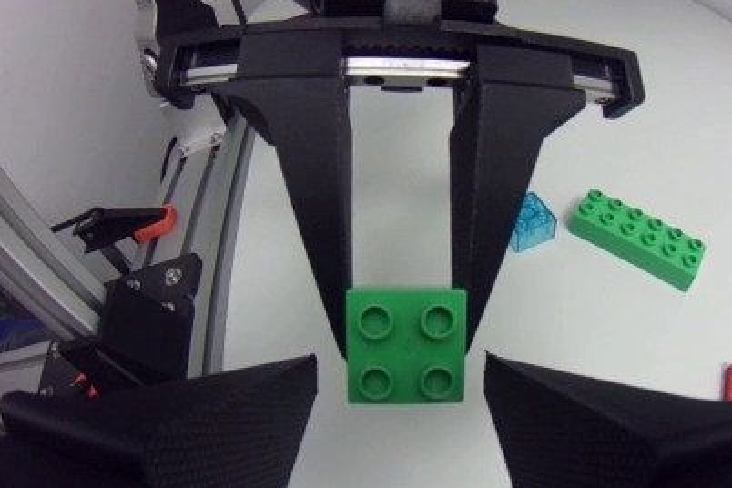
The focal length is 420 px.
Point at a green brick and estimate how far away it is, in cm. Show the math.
Position in the image: (405, 321)
Edge pixels: (346, 345), (463, 345)
Size in the image = 463 - 346 = 117 px
Physical size: about 3.0 cm
Distance = focal length * physical size / size in the image = 420 * 3.0 / 117 = 10.8 cm
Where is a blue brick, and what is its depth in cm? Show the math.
Position in the image: (534, 232)
Edge pixels: (528, 249), (544, 202)
Size in the image = sqrt((544 - 528)^2 + (249 - 202)^2) = 50 px
Physical size: about 3.4 cm
Distance = focal length * physical size / size in the image = 420 * 3.4 / 50 = 28.6 cm
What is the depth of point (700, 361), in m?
0.198
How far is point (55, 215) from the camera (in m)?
1.025
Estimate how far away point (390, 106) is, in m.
0.427
